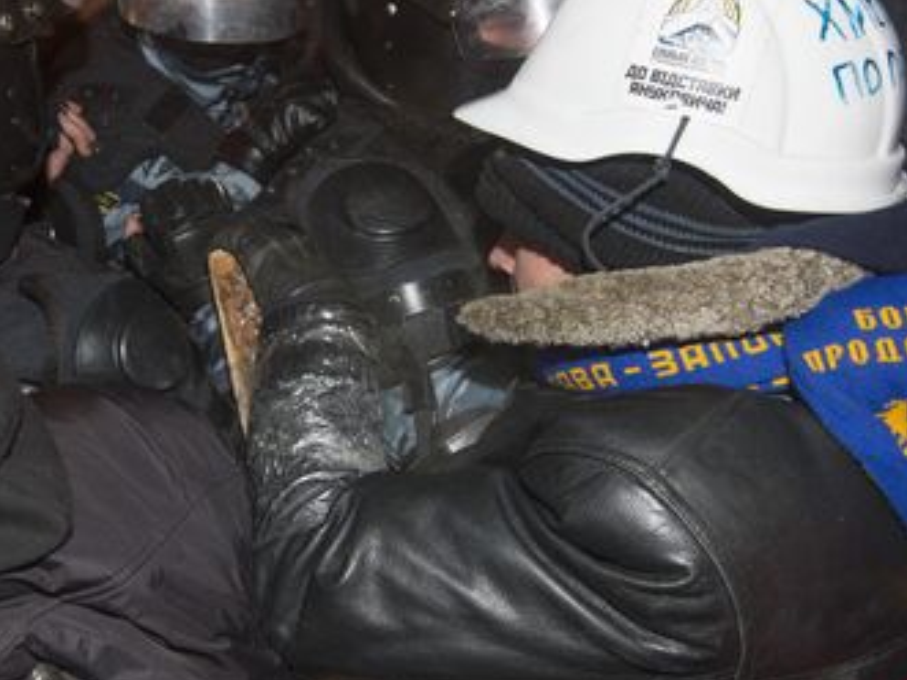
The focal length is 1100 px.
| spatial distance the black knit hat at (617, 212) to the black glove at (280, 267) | 25 centimetres |
